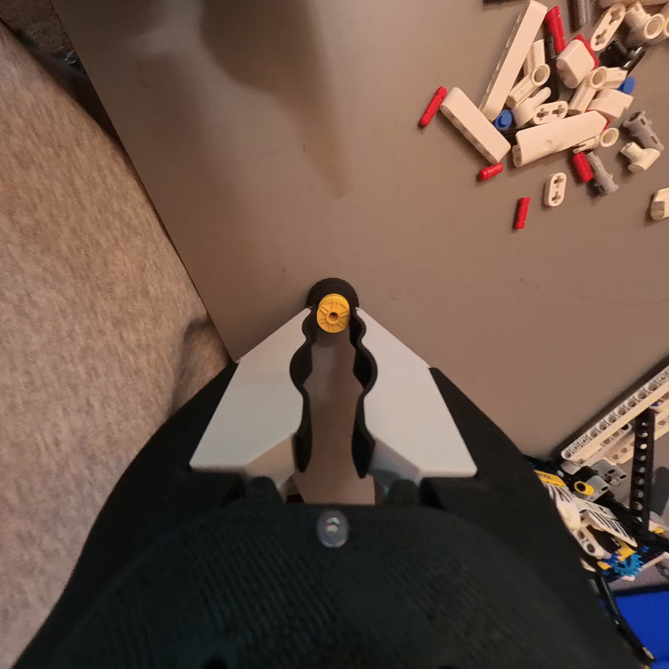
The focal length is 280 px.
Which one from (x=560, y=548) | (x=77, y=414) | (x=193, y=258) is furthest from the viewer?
(x=193, y=258)

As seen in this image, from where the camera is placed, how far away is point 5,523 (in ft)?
0.354

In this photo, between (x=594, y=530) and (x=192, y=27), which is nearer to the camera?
(x=192, y=27)

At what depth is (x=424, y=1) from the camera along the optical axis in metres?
0.116

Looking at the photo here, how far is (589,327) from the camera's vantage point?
0.183 m

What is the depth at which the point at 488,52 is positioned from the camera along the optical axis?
124 millimetres

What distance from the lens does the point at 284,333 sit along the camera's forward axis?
0.110m

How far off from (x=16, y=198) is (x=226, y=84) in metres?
0.103

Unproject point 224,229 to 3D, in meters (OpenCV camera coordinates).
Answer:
(-0.059, -0.057, 0.152)

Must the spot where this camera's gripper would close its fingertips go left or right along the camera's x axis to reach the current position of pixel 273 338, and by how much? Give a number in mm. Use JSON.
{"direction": "left", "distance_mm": 23}

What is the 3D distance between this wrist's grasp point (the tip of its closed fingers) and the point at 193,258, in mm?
84

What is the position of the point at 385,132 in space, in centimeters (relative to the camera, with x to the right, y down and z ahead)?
(2.5, -9.7, 13.5)

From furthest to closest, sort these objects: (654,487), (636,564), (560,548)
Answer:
1. (654,487)
2. (636,564)
3. (560,548)

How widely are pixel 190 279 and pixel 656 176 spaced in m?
0.257

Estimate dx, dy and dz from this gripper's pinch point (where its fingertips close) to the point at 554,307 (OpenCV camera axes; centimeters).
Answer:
(13.8, -0.3, 2.3)

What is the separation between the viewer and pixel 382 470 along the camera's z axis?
7.2cm

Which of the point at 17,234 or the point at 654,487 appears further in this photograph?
the point at 654,487

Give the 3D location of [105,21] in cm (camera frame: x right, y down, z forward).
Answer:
(-9.4, -12.9, 11.6)

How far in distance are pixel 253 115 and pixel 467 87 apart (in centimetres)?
9.9

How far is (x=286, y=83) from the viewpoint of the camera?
0.415 feet

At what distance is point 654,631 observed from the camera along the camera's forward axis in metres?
0.289

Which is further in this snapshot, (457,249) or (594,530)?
(594,530)

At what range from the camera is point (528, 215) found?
0.153 meters

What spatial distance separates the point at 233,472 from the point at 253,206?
5.15 inches

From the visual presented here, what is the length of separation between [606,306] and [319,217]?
0.612 feet

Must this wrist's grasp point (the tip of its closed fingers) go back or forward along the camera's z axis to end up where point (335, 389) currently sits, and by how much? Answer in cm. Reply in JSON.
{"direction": "forward", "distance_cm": 4.5}

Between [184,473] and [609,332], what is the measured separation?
249 mm
